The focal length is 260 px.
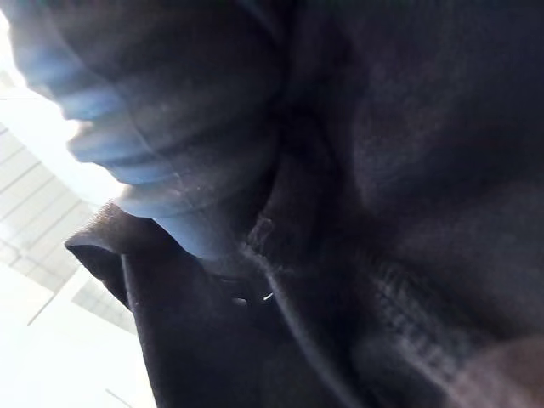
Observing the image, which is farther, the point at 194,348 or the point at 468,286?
the point at 194,348

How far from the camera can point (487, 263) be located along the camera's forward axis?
55mm

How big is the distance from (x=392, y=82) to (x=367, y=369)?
6.8cm

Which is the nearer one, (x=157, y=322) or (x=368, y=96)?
(x=368, y=96)

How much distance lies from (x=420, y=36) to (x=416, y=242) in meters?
0.058

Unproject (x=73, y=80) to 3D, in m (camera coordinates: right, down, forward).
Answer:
(-0.036, -0.025, 0.049)

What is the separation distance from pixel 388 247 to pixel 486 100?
0.175 ft

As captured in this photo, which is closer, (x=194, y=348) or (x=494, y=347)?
(x=494, y=347)

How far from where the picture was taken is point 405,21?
0.208ft

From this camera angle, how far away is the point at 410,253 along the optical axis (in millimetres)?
62

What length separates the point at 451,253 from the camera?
58mm

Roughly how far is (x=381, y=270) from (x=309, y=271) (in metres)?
0.018

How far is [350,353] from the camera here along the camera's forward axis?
0.068m

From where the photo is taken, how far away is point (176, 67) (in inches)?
1.91

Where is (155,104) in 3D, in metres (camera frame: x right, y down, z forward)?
(-0.022, -0.022, 0.052)

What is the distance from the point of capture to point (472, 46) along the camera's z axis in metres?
0.069

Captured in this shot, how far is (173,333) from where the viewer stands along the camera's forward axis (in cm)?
8.5

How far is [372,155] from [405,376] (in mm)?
53

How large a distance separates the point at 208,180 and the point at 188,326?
0.180 ft

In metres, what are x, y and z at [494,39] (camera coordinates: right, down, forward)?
(0.060, -0.045, 0.066)

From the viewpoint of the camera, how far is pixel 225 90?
0.175ft
